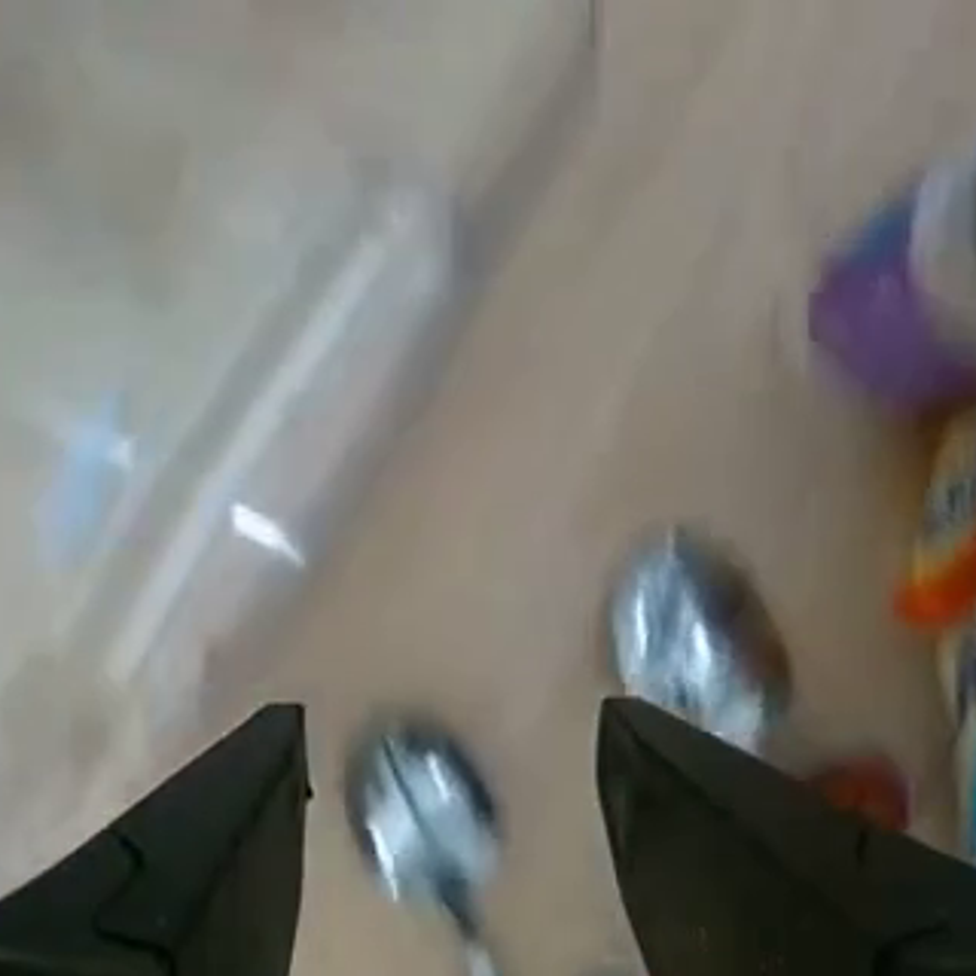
how far is the shiny spoon seen at 428,821 in front of gripper along the direction its pointing
In mm, please. Reply in plain English.
Ignoring sideways offset, the shiny spoon seen at 428,821 is ahead of the fingertips along the gripper's pointing direction by 118 millimetres.
